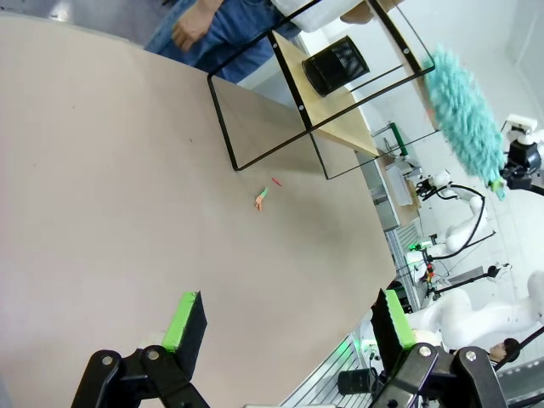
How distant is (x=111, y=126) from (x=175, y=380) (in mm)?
387

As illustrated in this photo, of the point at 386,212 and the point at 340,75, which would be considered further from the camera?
the point at 386,212

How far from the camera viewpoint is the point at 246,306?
17.92 inches

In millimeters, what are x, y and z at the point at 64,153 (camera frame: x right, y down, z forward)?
(-251, -78, 293)

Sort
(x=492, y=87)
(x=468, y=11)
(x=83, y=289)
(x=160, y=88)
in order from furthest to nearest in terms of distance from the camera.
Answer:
1. (x=492, y=87)
2. (x=468, y=11)
3. (x=160, y=88)
4. (x=83, y=289)

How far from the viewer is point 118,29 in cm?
126.8

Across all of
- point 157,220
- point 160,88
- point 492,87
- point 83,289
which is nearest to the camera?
point 83,289

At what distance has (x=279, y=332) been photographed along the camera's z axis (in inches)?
19.28

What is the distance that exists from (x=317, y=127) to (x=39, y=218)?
38.7 centimetres

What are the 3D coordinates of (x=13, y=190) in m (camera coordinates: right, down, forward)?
(-0.269, -0.030, 0.227)

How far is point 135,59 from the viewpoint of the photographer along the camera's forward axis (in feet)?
1.45

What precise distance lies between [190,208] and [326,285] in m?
0.39

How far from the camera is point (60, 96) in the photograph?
0.997 ft

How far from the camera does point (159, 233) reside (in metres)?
0.38

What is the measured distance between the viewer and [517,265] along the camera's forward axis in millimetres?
2817

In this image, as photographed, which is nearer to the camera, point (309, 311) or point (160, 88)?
point (160, 88)

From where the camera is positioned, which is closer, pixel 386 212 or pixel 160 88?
pixel 160 88

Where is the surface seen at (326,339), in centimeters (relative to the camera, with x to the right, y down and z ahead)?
(10.2, 25.0, 60.3)

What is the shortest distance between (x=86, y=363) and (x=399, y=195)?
2.51m

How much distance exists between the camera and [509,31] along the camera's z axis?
6.929ft

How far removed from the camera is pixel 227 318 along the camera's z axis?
16.28 inches

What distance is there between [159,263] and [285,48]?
39.3cm

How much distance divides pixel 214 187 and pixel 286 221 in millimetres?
202
